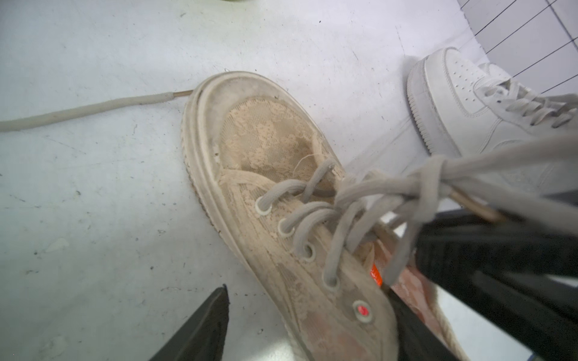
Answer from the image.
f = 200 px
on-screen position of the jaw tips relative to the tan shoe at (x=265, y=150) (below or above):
Below.
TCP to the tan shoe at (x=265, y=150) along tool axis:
6.2 centimeters.
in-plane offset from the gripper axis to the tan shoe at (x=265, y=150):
2.0 centimeters left; 4.6 centimeters up.
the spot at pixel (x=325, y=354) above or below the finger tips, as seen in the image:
Below.
